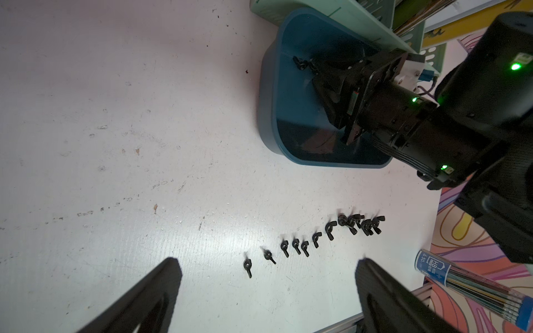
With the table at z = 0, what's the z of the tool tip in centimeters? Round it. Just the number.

16

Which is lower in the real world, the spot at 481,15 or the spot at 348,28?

spot at 348,28

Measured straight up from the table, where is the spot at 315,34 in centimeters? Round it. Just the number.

4

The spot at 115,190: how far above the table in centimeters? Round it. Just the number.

0

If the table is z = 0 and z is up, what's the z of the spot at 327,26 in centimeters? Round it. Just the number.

6

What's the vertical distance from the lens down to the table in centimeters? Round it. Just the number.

24

